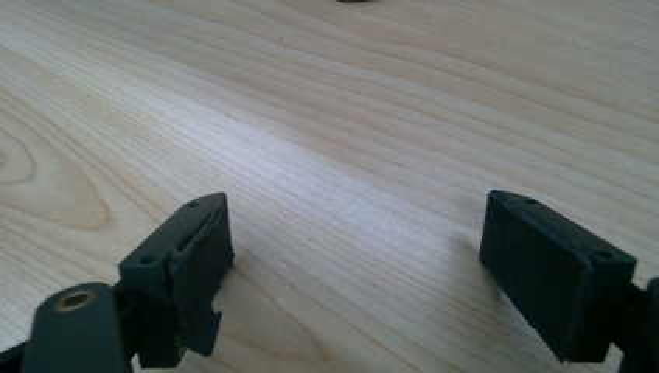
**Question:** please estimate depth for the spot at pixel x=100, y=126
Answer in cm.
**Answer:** Approx. 13.0 centimetres

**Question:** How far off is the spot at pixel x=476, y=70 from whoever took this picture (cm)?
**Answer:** Approx. 14.1 centimetres

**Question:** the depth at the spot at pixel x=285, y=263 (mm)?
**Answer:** Approx. 103 millimetres

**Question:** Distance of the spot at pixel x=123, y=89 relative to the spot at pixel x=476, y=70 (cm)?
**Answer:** Approx. 14.7 centimetres

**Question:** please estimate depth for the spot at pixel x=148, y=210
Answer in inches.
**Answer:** Approx. 4.4 inches

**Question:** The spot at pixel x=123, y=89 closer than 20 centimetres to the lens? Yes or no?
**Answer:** Yes

